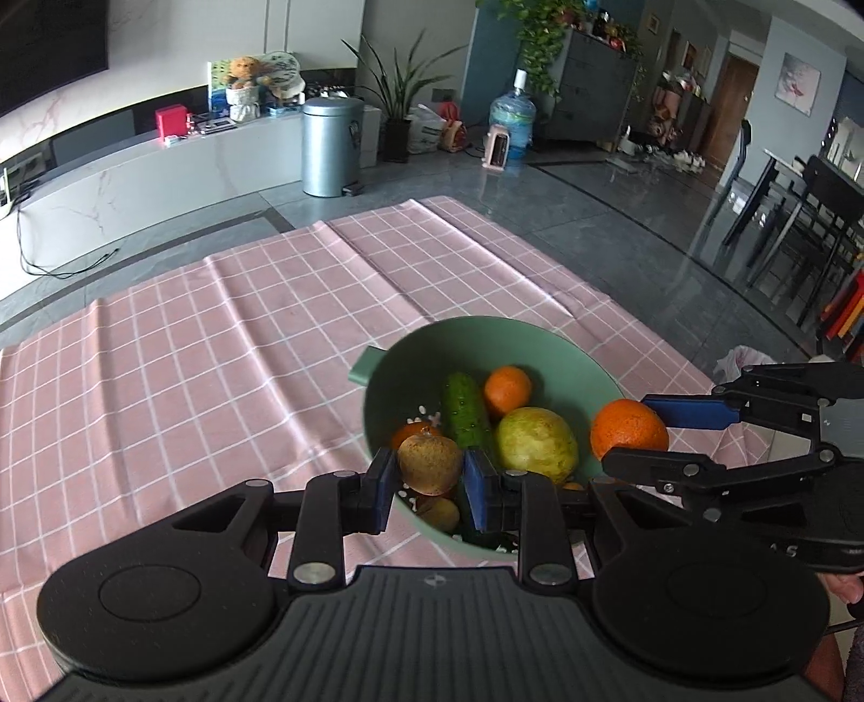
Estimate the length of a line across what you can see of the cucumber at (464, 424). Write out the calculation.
Real span ≈ 3.5 cm
Edges: (444, 431), (488, 417)
Span in the image = √((488 − 444)² + (431 − 417)²) = 46 px
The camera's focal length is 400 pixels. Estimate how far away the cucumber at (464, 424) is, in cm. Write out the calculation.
Distance = focal length × real span / span in the image = 400 × 3.5 / 46 = 30.4 cm
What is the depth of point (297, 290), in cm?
44.8
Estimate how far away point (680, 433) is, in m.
0.375
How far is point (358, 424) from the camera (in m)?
0.336
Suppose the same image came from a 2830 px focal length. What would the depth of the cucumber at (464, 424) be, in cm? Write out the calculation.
Distance = focal length × real span / span in the image = 2830 × 3.5 / 46 = 215.3 cm
